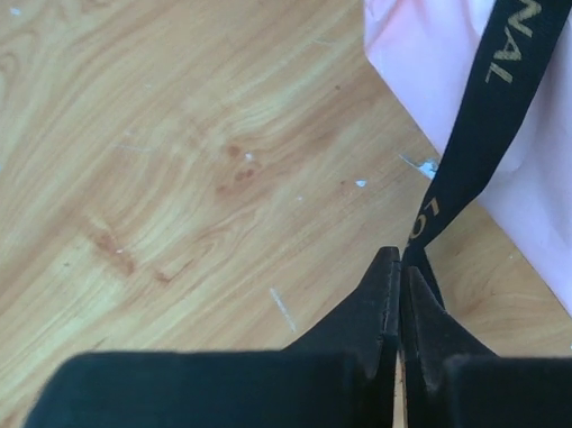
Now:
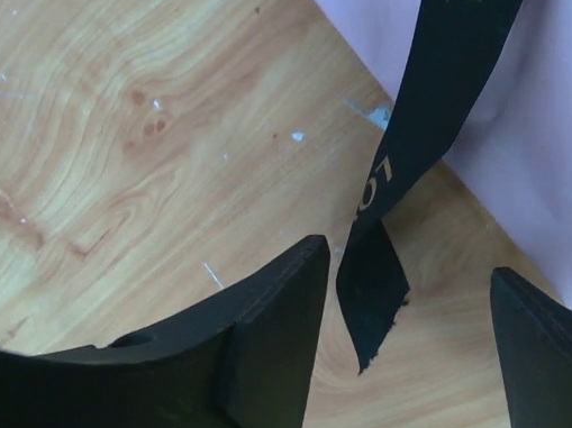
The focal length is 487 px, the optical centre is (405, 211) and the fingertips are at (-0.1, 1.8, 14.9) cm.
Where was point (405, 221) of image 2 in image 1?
[444, 252]
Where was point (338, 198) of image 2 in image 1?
[390, 234]
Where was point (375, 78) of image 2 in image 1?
[427, 138]
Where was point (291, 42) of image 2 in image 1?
[362, 111]
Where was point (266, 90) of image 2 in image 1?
[339, 147]
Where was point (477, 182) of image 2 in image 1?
[504, 218]
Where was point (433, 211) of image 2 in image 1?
[467, 244]
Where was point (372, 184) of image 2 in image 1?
[422, 219]
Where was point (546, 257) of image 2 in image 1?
[559, 279]
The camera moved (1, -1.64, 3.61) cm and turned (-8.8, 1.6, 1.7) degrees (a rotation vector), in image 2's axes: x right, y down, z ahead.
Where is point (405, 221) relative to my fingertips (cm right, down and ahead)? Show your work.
In image 1: (444, 252)
Lens distortion: small
With the camera's turn undone = (444, 252) rotated by (8.8, -1.6, -1.7) degrees = (430, 176)
Parallax in y = 176 - 221 = -45 px
Pixels from centre = 176 - 211 = -35 px
Depth = (focal length * move down - pixels from centre * move ahead) / parallax = (487 * (-1.64) - (-35) * 3.61) / (-45) = (-798.68 - (-126.35)) / (-45) = -672.33 / (-45) = 14.9 cm
Right of the camera = (x - centre x) * depth / focal length = (405 - 405) * 14.9 / 487 = 0.0 cm
Down from the camera = (y - centre y) * depth / focal length = (221 - 211) * 14.9 / 487 = 0.3 cm
From the fingertips = (right, down, depth) - fingertips = (0.0, 0.3, 14.9) - (-0.1, 1.8, 14.9) = (0.1, -1.5, 0.0) cm
Between the fingers? maybe
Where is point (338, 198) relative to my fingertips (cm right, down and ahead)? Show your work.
In image 1: (390, 234)
Lens distortion: small
With the camera's turn undone = (390, 234) rotated by (8.8, -1.6, -1.7) degrees = (376, 160)
Parallax in x = 376 - 338 = 38 px
Pixels from centre = 376 - 405 = -29 px
Depth = (focal length * move right - pixels from centre * move ahead) / parallax = (487 * 1 - (-29) * 3.61) / 38 = (487 - (-104.69)) / 38 = 591.69 / 38 = 15.6 cm
Right of the camera = (x - centre x) * depth / focal length = (338 - 405) * 15.6 / 487 = -2.1 cm
Down from the camera = (y - centre y) * depth / focal length = (198 - 211) * 15.6 / 487 = -0.4 cm
From the fingertips = (right, down, depth) - fingertips = (-2.1, -0.4, 15.6) - (-0.1, 1.8, 14.9) = (-2.0, -2.2, 0.7) cm
Between the fingers? no
